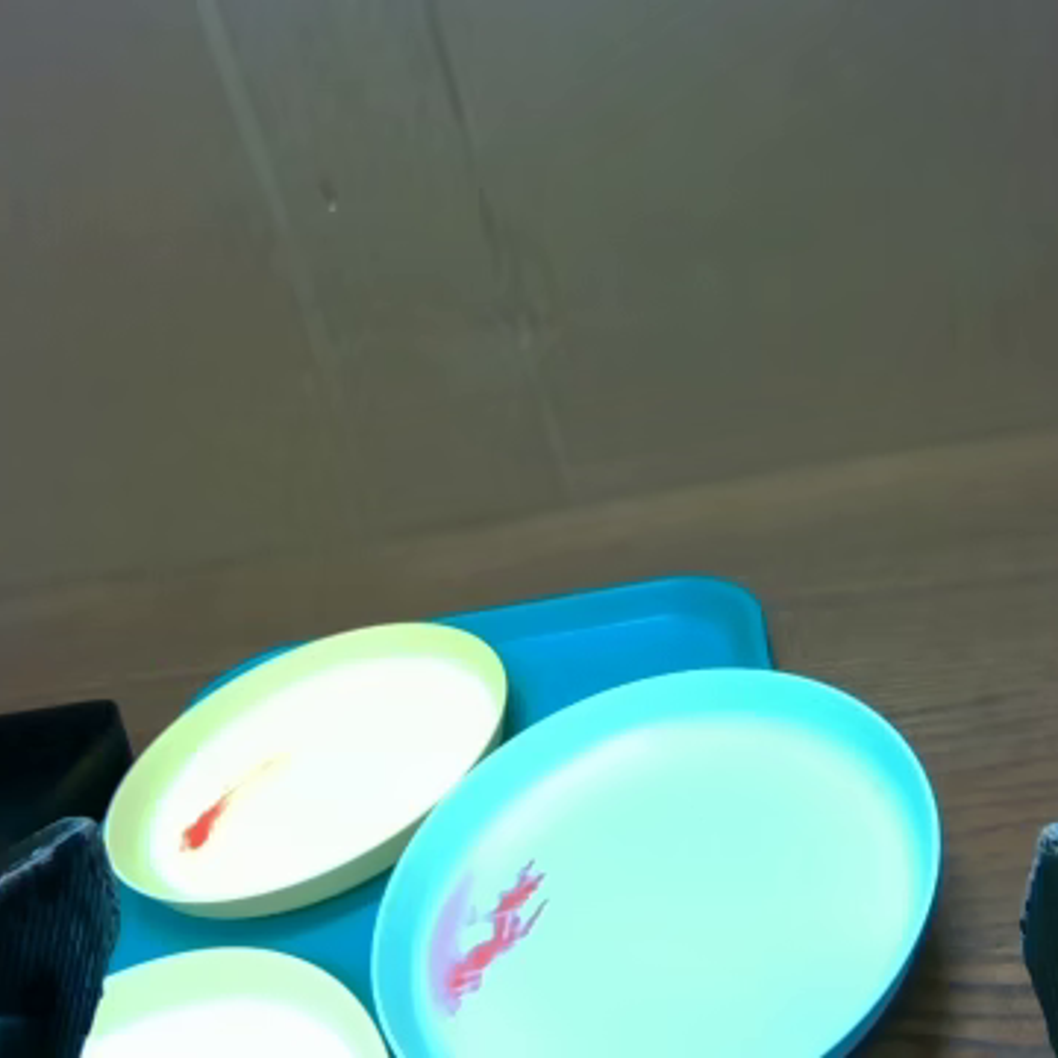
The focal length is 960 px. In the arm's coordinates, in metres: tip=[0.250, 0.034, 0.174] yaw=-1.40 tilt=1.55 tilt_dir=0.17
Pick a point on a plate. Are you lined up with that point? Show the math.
Plate: at (662, 891)
Where the gripper would land, going straight down: below the image
Error right in the image: about -0.013 m
Error up in the image: about 0.167 m
Image right, in the arm's axes = (cos(yaw), sin(yaw)) = (cos(-1.40), sin(-1.40)) = (0.170, -0.985)
Image up, in the arm's axes = (-sin(yaw), cos(yaw)) = (0.985, 0.170)
Move = error right * image right + error up * image up = -0.013 * (0.170, -0.985) + 0.167 * (0.985, 0.170) = (0.162, 0.041) m
Goal = tip + move = (0.250, 0.034) + (0.162, 0.041) = (0.412, 0.075) m
Distance to move = sqrt(0.162^2 + 0.041^2) = 0.167 m
Lined up (within 0.02 m)? 0.167 >= 0.02, so no
